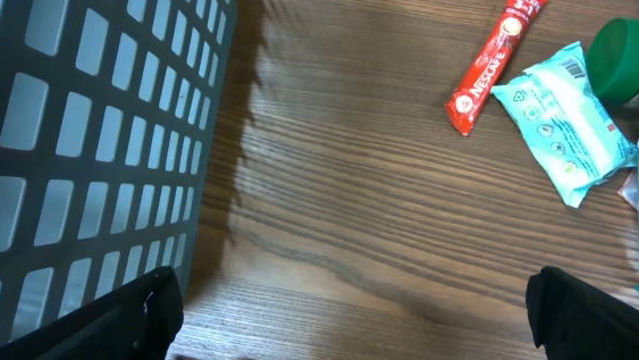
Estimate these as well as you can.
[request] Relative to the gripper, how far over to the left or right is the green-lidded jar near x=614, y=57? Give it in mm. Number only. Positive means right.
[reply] +194
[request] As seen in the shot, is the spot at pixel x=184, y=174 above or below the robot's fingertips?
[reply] above
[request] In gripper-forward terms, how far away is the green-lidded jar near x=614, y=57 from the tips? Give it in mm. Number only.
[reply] 211
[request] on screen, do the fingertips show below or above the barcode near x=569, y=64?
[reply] below
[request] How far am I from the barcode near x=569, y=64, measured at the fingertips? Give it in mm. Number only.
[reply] 292
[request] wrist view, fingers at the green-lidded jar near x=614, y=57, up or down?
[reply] up
